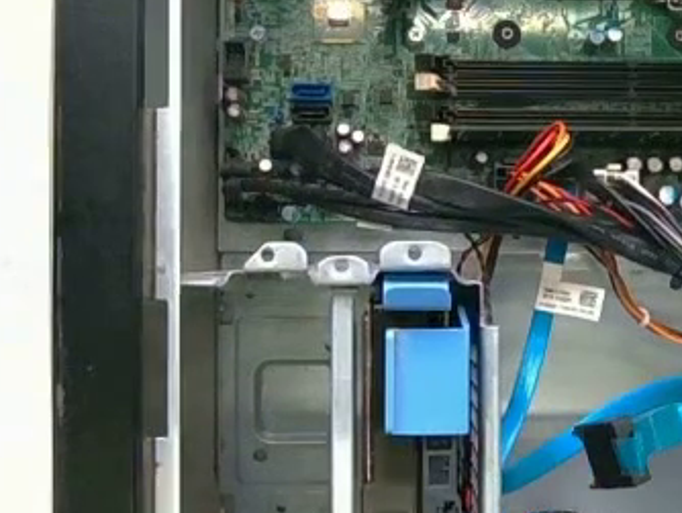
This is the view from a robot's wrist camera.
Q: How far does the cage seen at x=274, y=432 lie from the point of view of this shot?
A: It's 14.0 in away.
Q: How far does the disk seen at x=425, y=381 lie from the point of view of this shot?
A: It's 7.8 in away.
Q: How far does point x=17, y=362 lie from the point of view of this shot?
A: It's 14.5 in away.
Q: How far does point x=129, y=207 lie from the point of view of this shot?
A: It's 7.3 in away.
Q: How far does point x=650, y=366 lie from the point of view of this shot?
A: It's 13.7 in away.
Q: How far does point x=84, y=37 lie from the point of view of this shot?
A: It's 7.3 in away.
